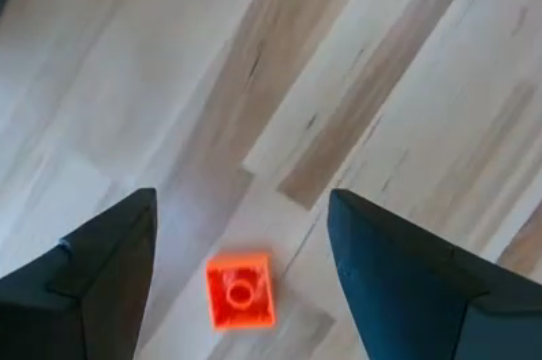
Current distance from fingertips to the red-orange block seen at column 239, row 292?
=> 13.1 centimeters
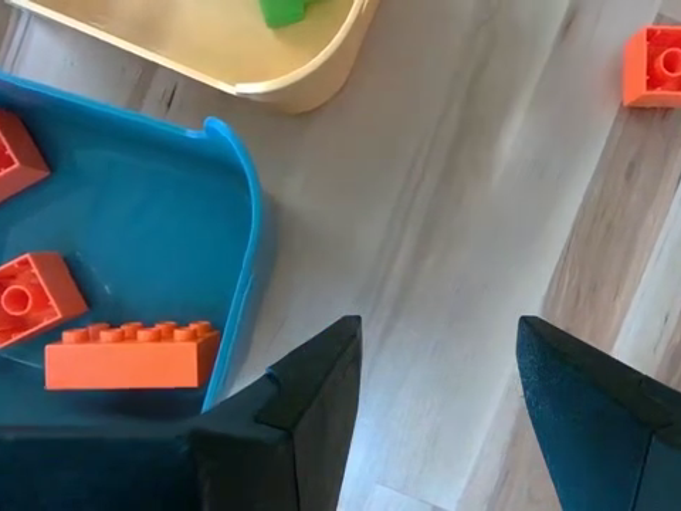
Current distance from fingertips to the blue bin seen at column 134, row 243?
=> 18.7 centimeters
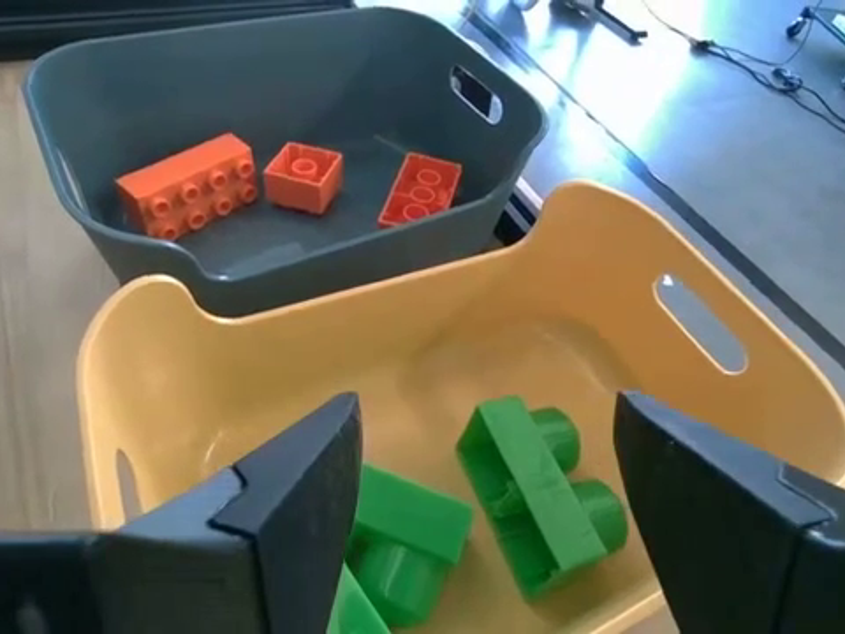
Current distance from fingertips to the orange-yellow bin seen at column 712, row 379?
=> 13.8 centimeters
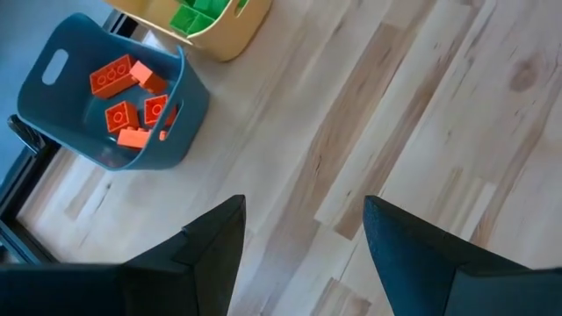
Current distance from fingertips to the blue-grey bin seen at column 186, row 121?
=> 25.1 centimeters
